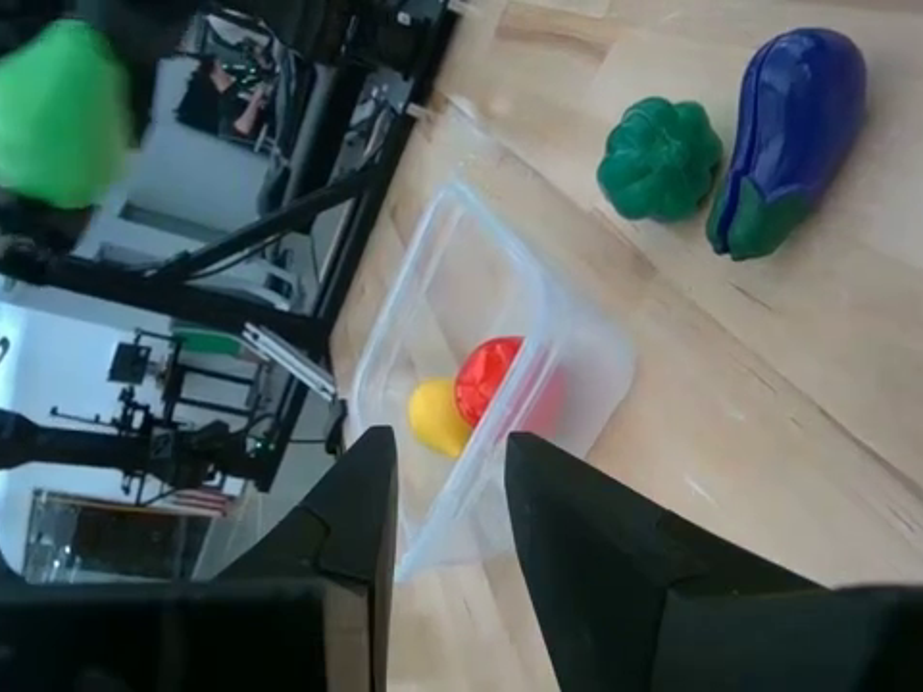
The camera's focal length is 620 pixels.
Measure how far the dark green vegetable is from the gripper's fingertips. Looks like 19.0 cm.
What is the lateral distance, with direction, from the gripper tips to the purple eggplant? It comes to 12.0 cm to the right.
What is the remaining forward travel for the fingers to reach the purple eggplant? 11.4 cm forward.
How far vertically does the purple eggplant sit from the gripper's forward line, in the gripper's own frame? Estimate: 5.4 cm up.
